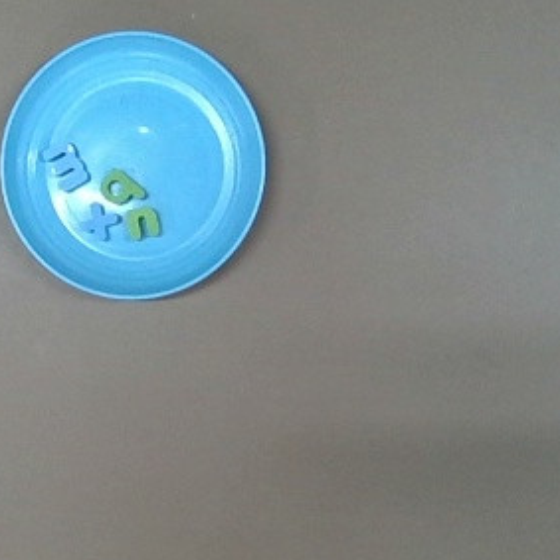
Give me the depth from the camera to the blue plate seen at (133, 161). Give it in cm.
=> around 59.4 centimeters
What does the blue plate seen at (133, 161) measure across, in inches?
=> around 7.8 inches
